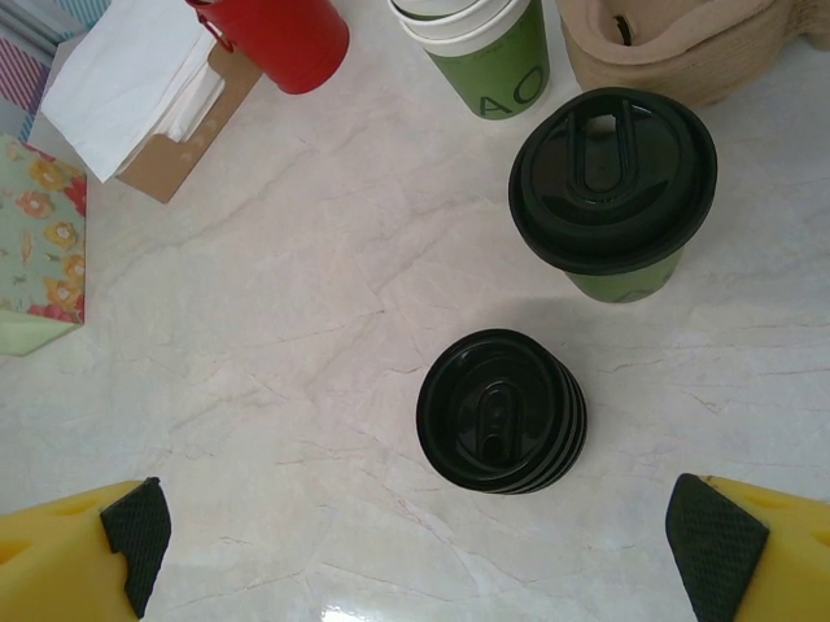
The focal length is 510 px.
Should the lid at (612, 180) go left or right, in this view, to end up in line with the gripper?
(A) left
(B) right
A
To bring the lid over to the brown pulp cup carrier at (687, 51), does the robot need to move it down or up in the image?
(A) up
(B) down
A
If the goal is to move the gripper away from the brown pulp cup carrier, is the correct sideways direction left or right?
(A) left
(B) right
A
